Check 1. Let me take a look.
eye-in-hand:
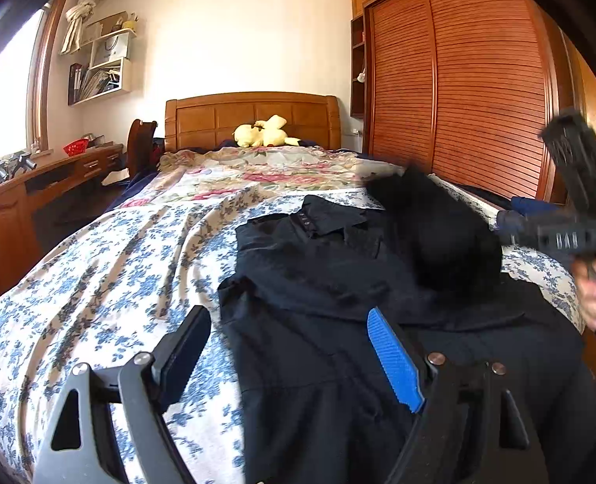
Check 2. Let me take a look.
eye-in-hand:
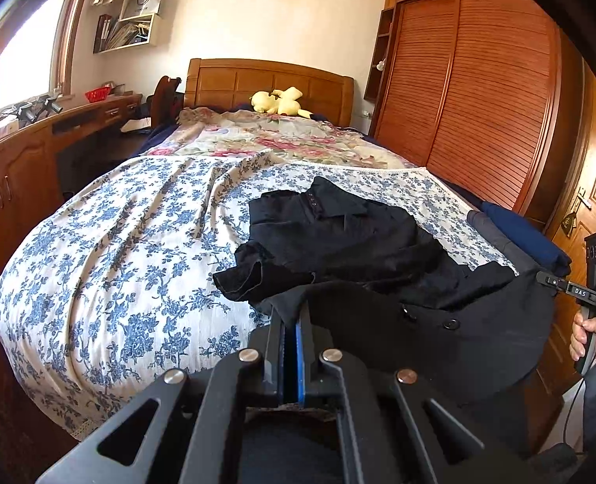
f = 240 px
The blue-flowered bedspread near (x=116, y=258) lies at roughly 31 cm from the camera.
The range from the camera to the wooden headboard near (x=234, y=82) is 161 cm.
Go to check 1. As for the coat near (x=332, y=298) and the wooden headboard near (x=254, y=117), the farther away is the wooden headboard.
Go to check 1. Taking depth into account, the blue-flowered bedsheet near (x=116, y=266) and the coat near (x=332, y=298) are 39 cm apart.
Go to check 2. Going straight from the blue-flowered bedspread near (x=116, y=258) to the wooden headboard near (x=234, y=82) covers 188 cm.
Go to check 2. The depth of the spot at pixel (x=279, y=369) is 7 cm.
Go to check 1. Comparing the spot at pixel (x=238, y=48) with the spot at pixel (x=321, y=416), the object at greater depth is the spot at pixel (x=238, y=48).
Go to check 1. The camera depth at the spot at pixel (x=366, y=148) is 175 cm.
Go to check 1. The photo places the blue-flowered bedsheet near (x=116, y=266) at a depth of 36 cm.
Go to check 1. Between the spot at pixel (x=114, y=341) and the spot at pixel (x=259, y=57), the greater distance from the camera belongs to the spot at pixel (x=259, y=57).
